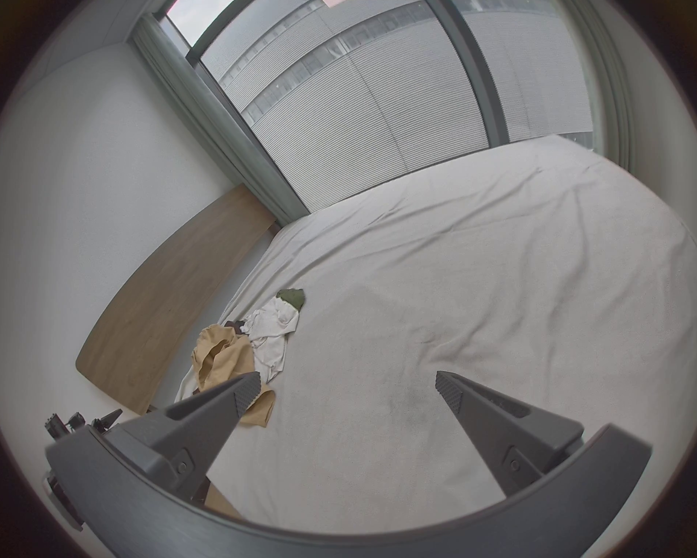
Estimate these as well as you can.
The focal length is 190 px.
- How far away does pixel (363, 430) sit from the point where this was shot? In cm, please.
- About 26.1 cm.
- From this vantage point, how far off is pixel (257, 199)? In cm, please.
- Looks like 128.2 cm.
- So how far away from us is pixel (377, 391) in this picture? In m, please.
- Its depth is about 0.299 m.
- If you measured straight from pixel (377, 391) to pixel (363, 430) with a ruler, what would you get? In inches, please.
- Roughly 2.8 in.
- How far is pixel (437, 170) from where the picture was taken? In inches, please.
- It's about 31.7 in away.
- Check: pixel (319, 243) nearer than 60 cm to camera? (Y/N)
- N
